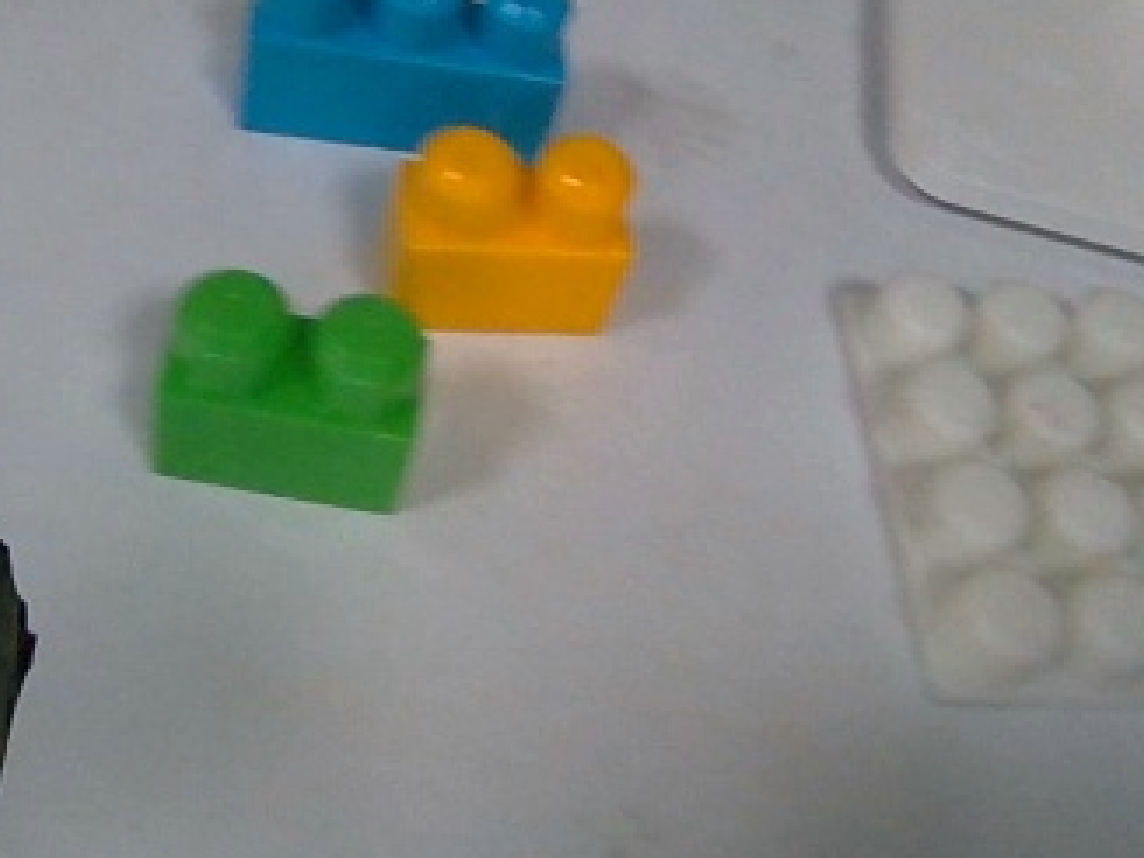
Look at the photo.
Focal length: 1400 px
Would the yellow block make it through a 0.09 meters-wide passage?
yes

What distance separates the yellow block from the camera (m)? Tell me briefly.
The range from the camera to the yellow block is 0.374 meters.

